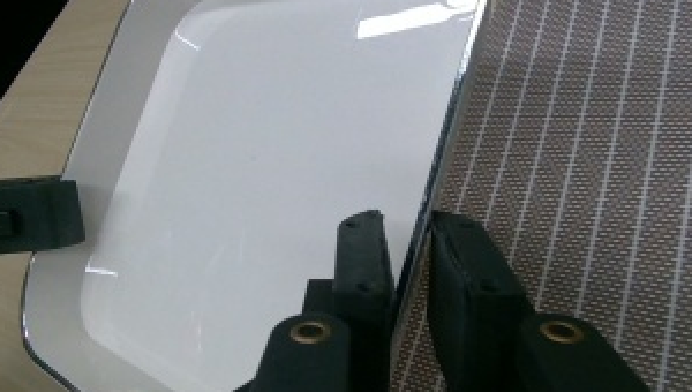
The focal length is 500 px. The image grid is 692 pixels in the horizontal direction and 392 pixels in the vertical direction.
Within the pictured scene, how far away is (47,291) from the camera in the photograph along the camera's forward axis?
178mm

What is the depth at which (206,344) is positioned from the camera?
0.501 feet

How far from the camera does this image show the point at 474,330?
72 millimetres

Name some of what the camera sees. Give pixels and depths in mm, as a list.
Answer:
- grey striped mat [658, 116]: 176 mm
- plate [266, 139]: 169 mm

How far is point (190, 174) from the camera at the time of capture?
182 millimetres

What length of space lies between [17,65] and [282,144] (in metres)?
0.549

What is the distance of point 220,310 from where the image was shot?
0.156m

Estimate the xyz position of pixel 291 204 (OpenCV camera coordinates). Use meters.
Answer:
(-0.016, 0.003, 0.154)

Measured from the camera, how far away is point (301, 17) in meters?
0.177

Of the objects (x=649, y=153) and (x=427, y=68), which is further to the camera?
(x=649, y=153)

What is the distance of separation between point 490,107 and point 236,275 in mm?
128

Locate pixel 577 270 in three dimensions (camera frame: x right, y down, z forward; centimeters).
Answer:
(7.7, 2.5, 16.3)

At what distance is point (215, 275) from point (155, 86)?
8.5 centimetres

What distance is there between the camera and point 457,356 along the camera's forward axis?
0.246 ft

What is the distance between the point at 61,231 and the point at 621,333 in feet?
0.616

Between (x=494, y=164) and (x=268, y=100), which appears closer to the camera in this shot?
(x=268, y=100)

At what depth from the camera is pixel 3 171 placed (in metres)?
0.436

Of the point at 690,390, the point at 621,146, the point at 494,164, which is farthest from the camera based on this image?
the point at 494,164
